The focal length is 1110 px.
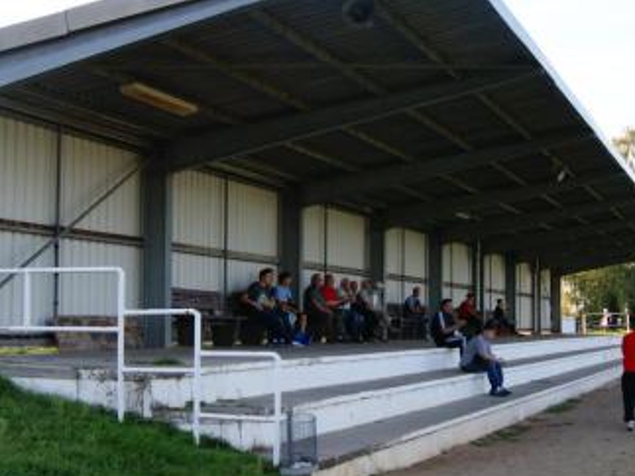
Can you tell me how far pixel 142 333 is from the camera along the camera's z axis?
17.9m

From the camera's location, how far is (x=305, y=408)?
37.4ft

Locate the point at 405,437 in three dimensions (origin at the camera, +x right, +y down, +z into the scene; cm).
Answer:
(95, 214, 1183)

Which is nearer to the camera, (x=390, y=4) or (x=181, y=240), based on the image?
(x=390, y=4)

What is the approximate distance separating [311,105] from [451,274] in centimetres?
1723

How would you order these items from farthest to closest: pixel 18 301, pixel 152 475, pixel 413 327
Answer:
1. pixel 413 327
2. pixel 18 301
3. pixel 152 475

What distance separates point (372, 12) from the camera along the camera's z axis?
43.8 ft

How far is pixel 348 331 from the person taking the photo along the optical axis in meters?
23.8

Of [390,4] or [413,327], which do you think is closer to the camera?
[390,4]

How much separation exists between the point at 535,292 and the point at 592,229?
311 inches

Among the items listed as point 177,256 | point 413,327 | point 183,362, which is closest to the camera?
point 183,362

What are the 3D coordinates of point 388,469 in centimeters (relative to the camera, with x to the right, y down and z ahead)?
(72, 236, 1126)

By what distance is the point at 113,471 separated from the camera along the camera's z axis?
324 inches

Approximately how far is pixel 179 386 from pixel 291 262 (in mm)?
12853

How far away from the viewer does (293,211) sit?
77.0 feet

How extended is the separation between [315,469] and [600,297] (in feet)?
164

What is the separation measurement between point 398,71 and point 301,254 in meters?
7.56

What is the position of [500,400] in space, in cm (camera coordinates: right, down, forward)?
(286, 253, 1723)

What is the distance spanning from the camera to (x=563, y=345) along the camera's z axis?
31302mm

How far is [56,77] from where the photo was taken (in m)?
14.4

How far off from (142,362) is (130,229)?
20.5 ft

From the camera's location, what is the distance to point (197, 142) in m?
18.2

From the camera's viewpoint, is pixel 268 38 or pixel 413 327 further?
pixel 413 327
